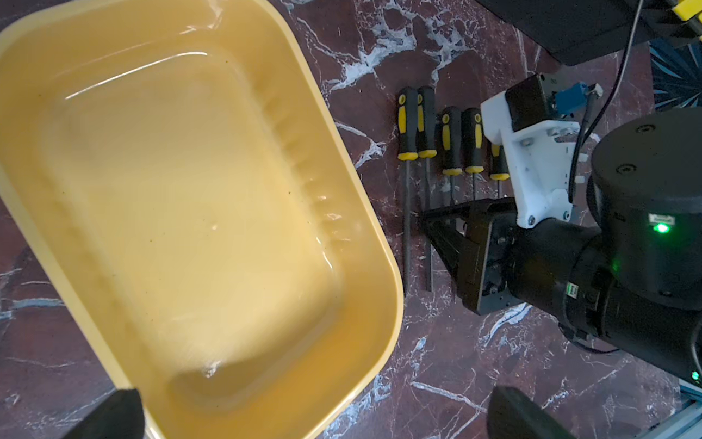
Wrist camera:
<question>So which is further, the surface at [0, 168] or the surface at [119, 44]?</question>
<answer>The surface at [119, 44].</answer>
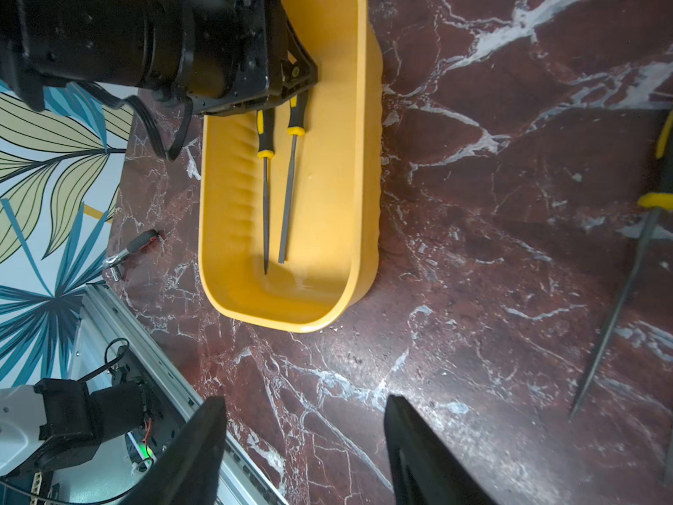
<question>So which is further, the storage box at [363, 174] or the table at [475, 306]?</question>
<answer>The table.</answer>
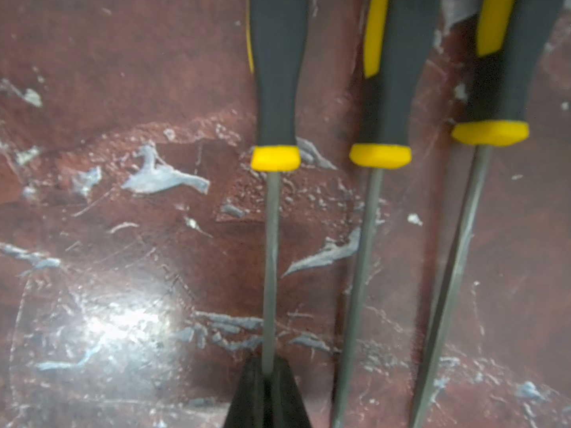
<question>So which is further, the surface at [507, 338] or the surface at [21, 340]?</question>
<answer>The surface at [507, 338].</answer>
